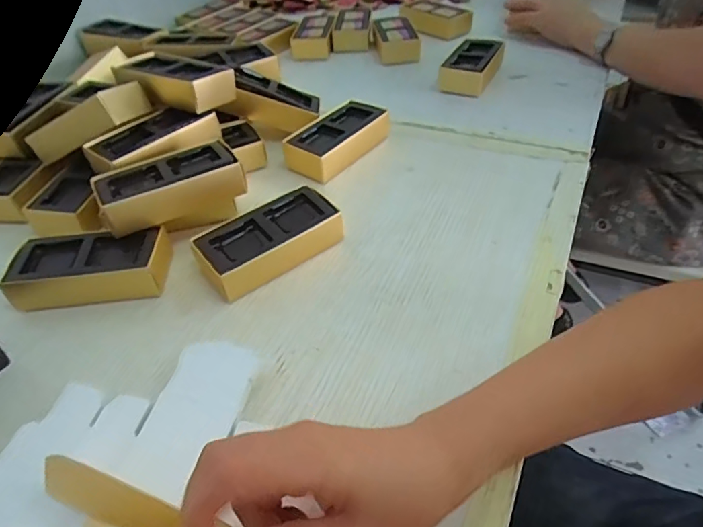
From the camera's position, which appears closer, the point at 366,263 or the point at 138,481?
the point at 138,481

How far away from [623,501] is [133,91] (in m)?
0.581

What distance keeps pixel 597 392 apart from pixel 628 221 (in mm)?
611

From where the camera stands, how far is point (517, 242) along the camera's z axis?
0.408 m

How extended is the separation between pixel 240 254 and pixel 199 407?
0.415 feet

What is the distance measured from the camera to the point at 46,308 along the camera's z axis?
1.280 ft

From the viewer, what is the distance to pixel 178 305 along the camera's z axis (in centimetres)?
38.6

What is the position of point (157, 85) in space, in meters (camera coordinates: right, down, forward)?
(-0.188, -0.173, 0.475)

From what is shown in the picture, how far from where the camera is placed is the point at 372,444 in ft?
0.739

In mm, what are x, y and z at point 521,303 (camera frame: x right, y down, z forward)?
(126, 30, 363)

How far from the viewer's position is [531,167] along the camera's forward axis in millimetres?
493

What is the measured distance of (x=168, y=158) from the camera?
43.2cm

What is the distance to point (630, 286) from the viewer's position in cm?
121.8

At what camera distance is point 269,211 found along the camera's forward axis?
0.414 metres

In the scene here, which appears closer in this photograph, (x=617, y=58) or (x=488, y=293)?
(x=488, y=293)

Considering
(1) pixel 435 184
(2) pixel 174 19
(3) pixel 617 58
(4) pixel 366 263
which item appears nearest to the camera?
(4) pixel 366 263

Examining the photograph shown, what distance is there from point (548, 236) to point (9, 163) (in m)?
0.526

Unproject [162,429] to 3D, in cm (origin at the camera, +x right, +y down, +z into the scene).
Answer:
(-11.4, 10.0, 29.7)

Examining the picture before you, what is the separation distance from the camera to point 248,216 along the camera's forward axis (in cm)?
40.7

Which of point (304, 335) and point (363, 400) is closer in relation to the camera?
point (363, 400)

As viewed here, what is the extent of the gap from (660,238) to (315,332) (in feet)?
2.151

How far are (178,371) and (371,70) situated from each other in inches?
21.03

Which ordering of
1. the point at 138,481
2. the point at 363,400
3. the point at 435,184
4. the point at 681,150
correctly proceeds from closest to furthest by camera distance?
the point at 138,481 < the point at 363,400 < the point at 435,184 < the point at 681,150
